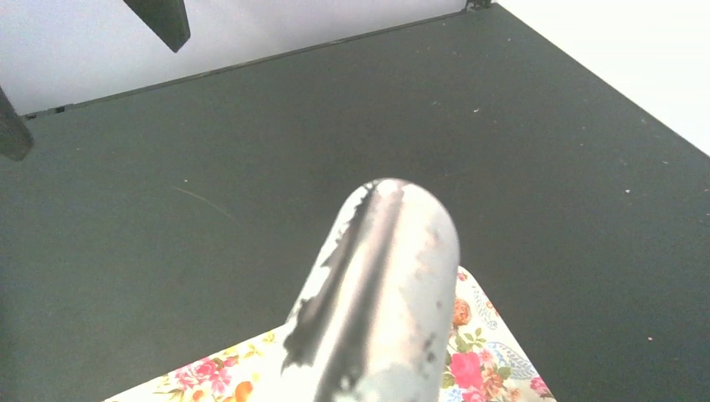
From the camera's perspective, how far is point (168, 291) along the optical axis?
28.5 centimetres

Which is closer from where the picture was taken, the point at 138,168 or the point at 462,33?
the point at 138,168

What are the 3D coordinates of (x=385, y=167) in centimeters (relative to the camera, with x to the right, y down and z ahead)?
(3.5, -3.4, 36.5)

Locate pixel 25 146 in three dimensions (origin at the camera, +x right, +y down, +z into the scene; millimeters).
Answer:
(-102, -17, 113)

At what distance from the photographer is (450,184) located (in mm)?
355

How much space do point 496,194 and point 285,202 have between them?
0.201 metres

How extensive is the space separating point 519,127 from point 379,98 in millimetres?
162

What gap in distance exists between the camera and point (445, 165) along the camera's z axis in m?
0.370

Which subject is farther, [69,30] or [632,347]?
[69,30]

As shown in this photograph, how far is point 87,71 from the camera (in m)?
0.442

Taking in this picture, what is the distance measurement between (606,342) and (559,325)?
3.4cm

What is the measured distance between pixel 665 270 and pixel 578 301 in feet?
0.296

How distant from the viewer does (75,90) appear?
0.450 metres

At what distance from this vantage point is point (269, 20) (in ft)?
1.612

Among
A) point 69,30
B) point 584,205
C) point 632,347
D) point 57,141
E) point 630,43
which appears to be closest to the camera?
point 632,347

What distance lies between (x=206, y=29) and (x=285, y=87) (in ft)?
0.458

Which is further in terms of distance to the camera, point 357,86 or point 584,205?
point 357,86

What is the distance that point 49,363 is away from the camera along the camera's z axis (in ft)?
0.827

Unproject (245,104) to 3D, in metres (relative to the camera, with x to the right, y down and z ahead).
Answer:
(-0.121, -0.113, 0.417)

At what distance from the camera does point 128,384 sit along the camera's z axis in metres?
0.246

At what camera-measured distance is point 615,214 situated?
0.340 metres

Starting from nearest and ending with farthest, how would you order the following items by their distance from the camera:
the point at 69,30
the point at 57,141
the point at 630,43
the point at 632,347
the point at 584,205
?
the point at 632,347, the point at 584,205, the point at 57,141, the point at 69,30, the point at 630,43
